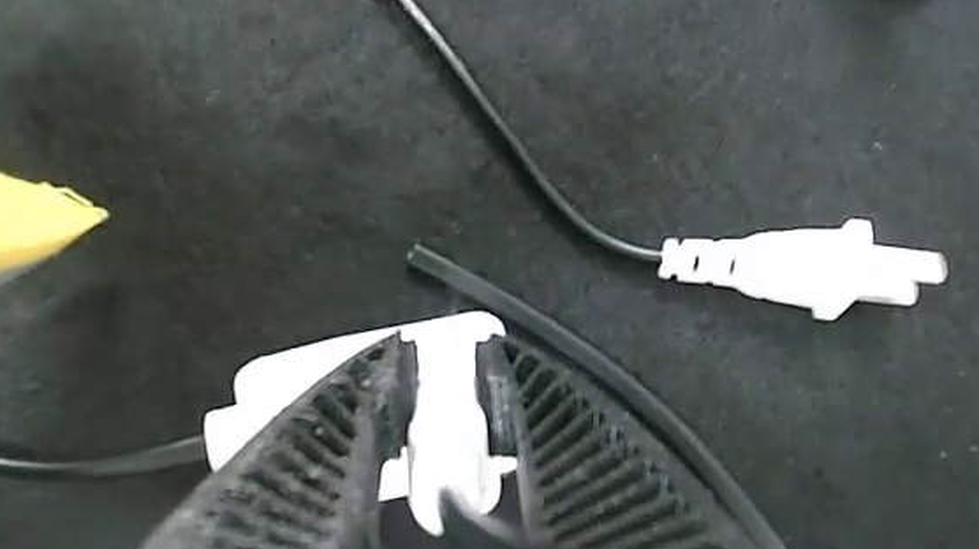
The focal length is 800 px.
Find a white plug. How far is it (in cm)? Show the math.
Position in the image: (823, 271)
Endpoints: (798, 228), (807, 307)
Size in pixels = √((807 - 798)² + (307 - 228)²) = 80 px
Real size ≈ 1.7 cm
Depth = focal length · real size / size in pixels = 800 · 1.7 / 80 = 17.0 cm
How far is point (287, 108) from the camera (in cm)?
16.5
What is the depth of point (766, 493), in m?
0.166
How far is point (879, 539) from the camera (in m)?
0.167
